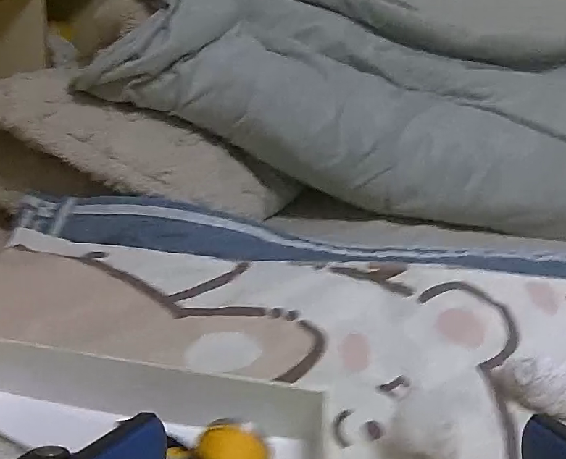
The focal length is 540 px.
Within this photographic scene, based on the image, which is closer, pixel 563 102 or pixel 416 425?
pixel 416 425

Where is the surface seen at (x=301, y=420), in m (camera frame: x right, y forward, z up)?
(0.011, 0.369, -0.136)

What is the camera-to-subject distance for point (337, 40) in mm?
784

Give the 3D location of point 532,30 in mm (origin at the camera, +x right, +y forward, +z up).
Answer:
(482, 952, 413)

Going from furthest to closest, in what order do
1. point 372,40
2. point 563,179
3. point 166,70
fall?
1. point 372,40
2. point 563,179
3. point 166,70

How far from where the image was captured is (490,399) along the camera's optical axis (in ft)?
1.34

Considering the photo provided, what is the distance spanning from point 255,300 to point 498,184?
371 mm

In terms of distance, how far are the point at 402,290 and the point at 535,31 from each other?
0.73 m

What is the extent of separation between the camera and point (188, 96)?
0.62 m

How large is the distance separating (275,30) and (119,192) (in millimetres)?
355

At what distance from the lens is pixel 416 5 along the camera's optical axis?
109.1 centimetres

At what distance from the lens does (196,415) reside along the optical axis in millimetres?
378

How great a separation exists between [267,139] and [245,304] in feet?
0.76

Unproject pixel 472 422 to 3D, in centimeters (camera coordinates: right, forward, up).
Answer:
(14.8, 38.8, -15.1)

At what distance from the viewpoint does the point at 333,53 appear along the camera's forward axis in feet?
2.54

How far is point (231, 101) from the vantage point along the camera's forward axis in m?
0.63

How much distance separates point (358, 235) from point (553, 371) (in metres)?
0.34

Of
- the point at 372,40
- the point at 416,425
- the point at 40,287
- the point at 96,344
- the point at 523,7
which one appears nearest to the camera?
the point at 416,425

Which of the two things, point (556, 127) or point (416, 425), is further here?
point (556, 127)

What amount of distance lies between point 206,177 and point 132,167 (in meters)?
0.09

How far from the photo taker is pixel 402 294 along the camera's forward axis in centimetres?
51.6

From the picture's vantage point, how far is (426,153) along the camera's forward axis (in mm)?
688

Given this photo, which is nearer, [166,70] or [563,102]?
[166,70]
